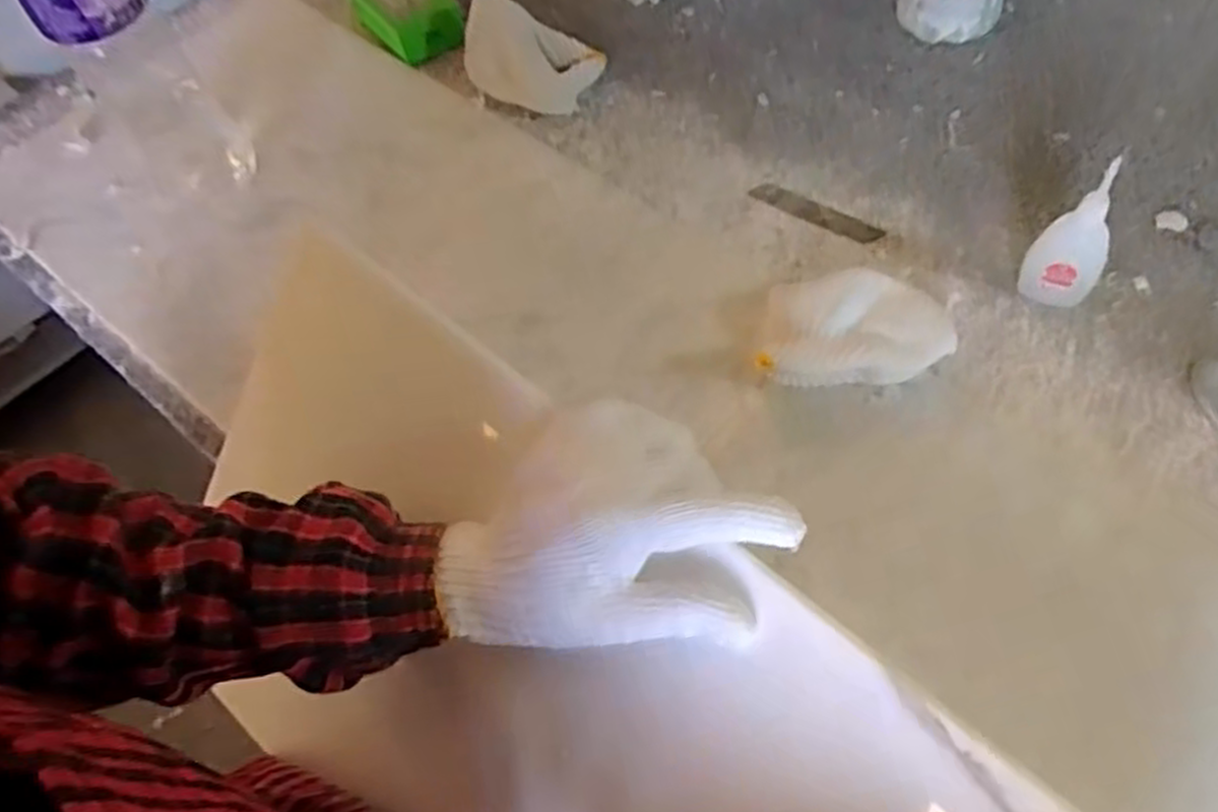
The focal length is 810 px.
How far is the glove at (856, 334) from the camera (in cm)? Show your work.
Edge pixels: (755, 334), (956, 329)
Real size ≈ 12.4 cm
Size in pixels = √((956 − 755)² + (334 − 329)²) = 201 px
Distance from the camera = focal length × real size / size in pixels = 810 × 12.4 / 201 = 50.0 cm
